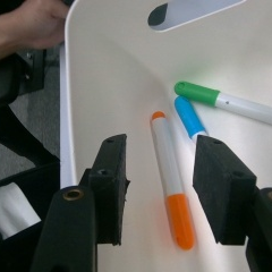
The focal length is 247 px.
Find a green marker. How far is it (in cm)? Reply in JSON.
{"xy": [245, 108], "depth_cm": 23.4}
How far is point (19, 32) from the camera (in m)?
0.30
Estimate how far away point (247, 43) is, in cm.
23.0
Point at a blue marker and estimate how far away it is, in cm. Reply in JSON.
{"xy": [188, 115], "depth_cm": 24.6}
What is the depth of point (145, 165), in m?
0.22
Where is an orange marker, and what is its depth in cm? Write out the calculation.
Location: (172, 185)
Opposite edges: (158, 111), (186, 250)
Size in the image = sqrt((186 - 158)**2 + (250 - 111)**2) = 142 px
Real size ~ 13.1 cm
Depth = focal length * real size / size in the image = 247 * 13.1 / 142 = 22.8 cm
